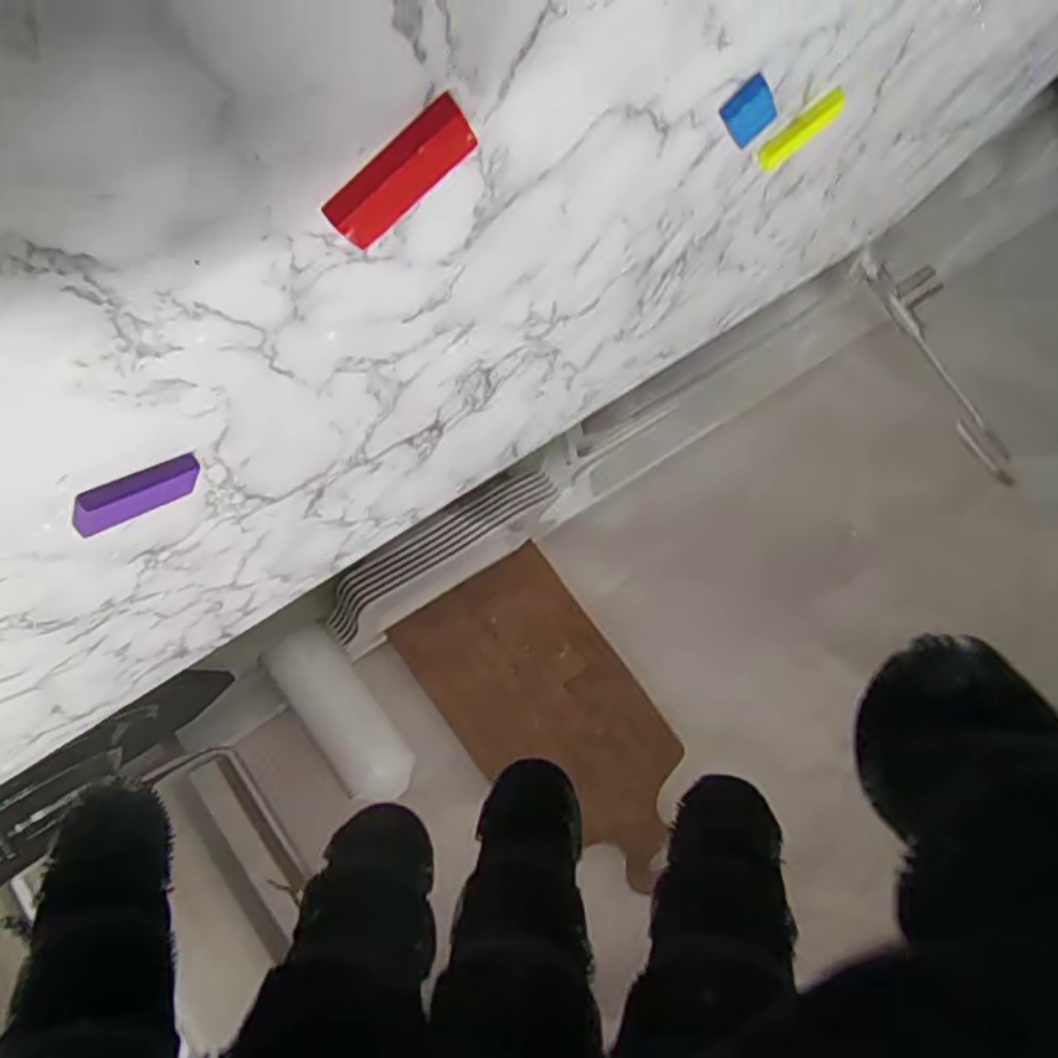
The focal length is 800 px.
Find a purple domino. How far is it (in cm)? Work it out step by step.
Location: (134, 491)
Edges: (73, 520), (200, 466)
Span in the image = √((200 − 73)² + (520 − 466)²) = 138 px
True span ≈ 4.5 cm
Depth = focal length × true span ÷ span in the image = 800 × 4.5 ÷ 138 = 26.1 cm
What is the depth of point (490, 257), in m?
0.31
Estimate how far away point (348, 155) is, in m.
0.20
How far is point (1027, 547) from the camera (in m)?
0.87
